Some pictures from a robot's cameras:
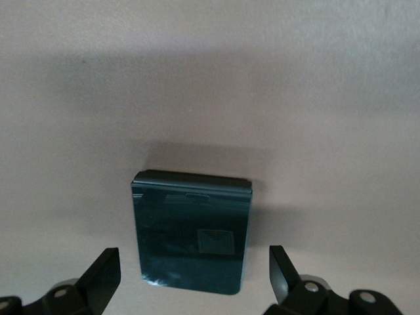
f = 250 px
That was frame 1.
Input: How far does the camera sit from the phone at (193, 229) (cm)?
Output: 15.2 cm
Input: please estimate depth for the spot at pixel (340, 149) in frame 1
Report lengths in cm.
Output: 13.9 cm
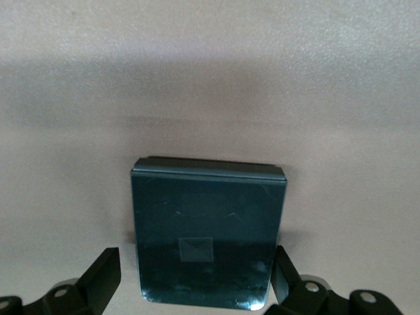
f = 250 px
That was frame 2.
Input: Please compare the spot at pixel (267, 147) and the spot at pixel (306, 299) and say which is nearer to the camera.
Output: the spot at pixel (306, 299)
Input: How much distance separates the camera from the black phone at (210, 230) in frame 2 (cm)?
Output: 12.1 cm
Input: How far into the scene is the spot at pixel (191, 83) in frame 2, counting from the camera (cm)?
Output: 11.3 cm
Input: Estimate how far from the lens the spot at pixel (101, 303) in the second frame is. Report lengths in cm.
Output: 12.3 cm
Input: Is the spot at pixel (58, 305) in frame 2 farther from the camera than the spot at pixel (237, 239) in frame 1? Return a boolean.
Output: false
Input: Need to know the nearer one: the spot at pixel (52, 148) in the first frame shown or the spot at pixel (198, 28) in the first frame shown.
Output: the spot at pixel (198, 28) in the first frame shown
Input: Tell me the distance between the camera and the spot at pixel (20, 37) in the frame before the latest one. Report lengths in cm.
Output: 13.8 cm
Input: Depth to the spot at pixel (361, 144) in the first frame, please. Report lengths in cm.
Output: 13.6 cm
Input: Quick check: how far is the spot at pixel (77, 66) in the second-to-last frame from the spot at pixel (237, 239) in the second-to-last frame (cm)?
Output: 13.5 cm
